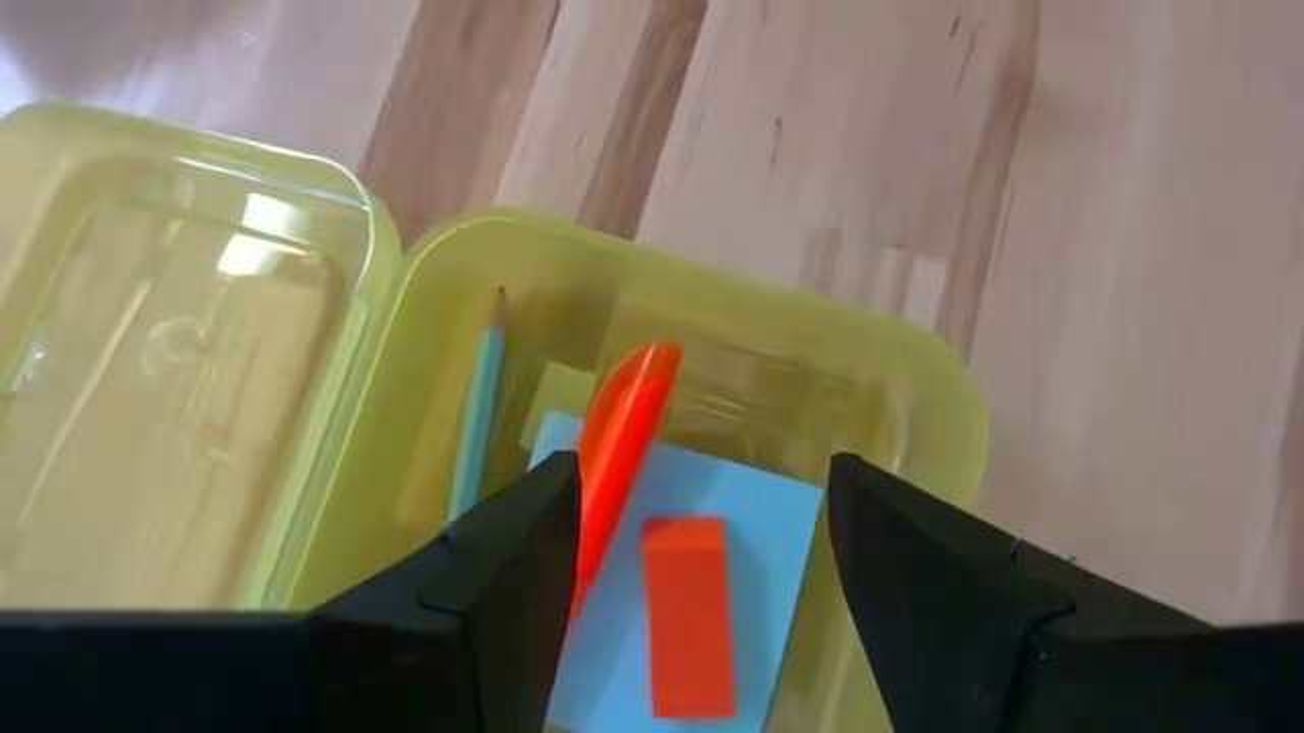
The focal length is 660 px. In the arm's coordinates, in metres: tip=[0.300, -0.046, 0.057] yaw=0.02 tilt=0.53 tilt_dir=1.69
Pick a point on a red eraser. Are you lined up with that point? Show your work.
Red eraser: at (685, 615)
Going straight down, the gripper lands at: (710, 489)
Gap right in the picture ~ -0.008 m
Gap up in the picture ~ -0.032 m
Picture right, in the arm's axes = (cos(yaw), sin(yaw)) = (cos(0.02), sin(0.02)) = (1.000, 0.020)
Picture up, in the arm's axes = (-sin(yaw), cos(yaw)) = (-0.020, 1.000)
Move = gap right * picture right + gap up * picture up = -0.008 * (1.000, 0.020) + (-0.032) * (-0.020, 1.000) = (-0.007, -0.032) m
Goal = tip + move = (0.300, -0.046) + (-0.007, -0.032) = (0.293, -0.078) m
Length of the move = sqrt((-0.007)**2 + (-0.032)**2) = 0.033 m
Lined up (within 0.02 m)? 0.033 >= 0.02, so no
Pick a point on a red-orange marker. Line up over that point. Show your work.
Red-orange marker: at (620, 440)
Going straight down, the gripper lands at: (710, 489)
Gap right in the picture ~ -0.023 m
Gap up in the picture ~ 0.012 m
Picture right, in the arm's axes = (cos(yaw), sin(yaw)) = (cos(0.02), sin(0.02)) = (1.000, 0.020)
Picture up, in the arm's axes = (-sin(yaw), cos(yaw)) = (-0.020, 1.000)
Move = gap right * picture right + gap up * picture up = -0.023 * (1.000, 0.020) + 0.012 * (-0.020, 1.000) = (-0.023, 0.012) m
Goal = tip + move = (0.300, -0.046) + (-0.023, 0.012) = (0.277, -0.034) m
Length of the move = sqrt((-0.023)**2 + 0.012**2) = 0.026 m
Lined up already (within 0.02 m)? 0.026 >= 0.02, so no
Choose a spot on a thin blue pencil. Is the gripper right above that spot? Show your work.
Thin blue pencil: at (483, 416)
Going straight down, the gripper lands at: (710, 489)
Gap right in the picture ~ -0.064 m
Gap up in the picture ~ 0.020 m
Picture right, in the arm's axes = (cos(yaw), sin(yaw)) = (cos(0.02), sin(0.02)) = (1.000, 0.020)
Picture up, in the arm's axes = (-sin(yaw), cos(yaw)) = (-0.020, 1.000)
Move = gap right * picture right + gap up * picture up = -0.064 * (1.000, 0.020) + 0.020 * (-0.020, 1.000) = (-0.064, 0.019) m
Goal = tip + move = (0.300, -0.046) + (-0.064, 0.019) = (0.236, -0.027) m
Length of the move = sqrt((-0.064)**2 + 0.019**2) = 0.067 m
Lined up (within 0.02 m)? 0.067 >= 0.02, so no
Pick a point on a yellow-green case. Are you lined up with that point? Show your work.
Yellow-green case: at (673, 306)
Going straight down, the gripper lands at: (710, 489)
Gap right in the picture ~ -0.010 m
Gap up in the picture ~ 0.053 m
Picture right, in the arm's axes = (cos(yaw), sin(yaw)) = (cos(0.02), sin(0.02)) = (1.000, 0.020)
Picture up, in the arm's axes = (-sin(yaw), cos(yaw)) = (-0.020, 1.000)
Move = gap right * picture right + gap up * picture up = -0.010 * (1.000, 0.020) + 0.053 * (-0.020, 1.000) = (-0.011, 0.053) m
Goal = tip + move = (0.300, -0.046) + (-0.011, 0.053) = (0.289, 0.007) m
Length of the move = sqrt((-0.011)**2 + 0.053**2) = 0.054 m
Lined up (within 0.02 m)? 0.054 >= 0.02, so no
